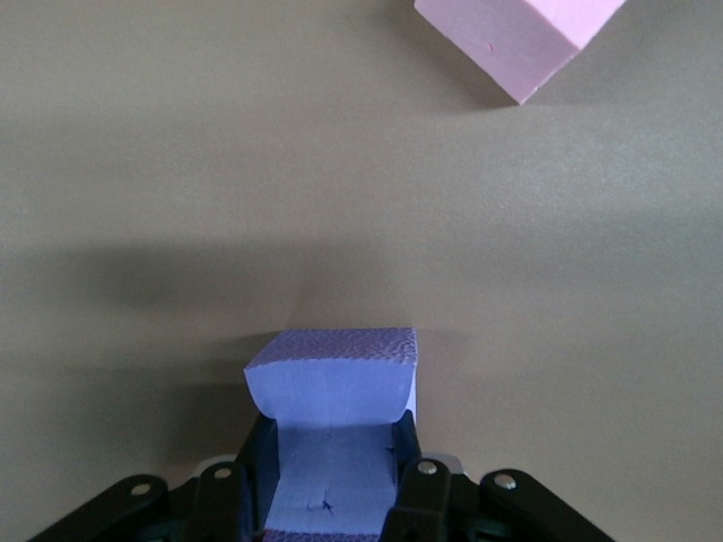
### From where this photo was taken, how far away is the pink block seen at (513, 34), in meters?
0.146 meters.

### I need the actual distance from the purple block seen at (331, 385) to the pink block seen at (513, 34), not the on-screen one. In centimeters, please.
13.1 centimeters.

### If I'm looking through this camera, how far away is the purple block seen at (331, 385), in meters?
0.139 meters.

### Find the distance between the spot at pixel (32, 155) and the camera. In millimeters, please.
199 millimeters.

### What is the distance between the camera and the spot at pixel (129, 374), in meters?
0.209 meters.

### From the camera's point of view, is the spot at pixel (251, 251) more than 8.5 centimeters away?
Yes.

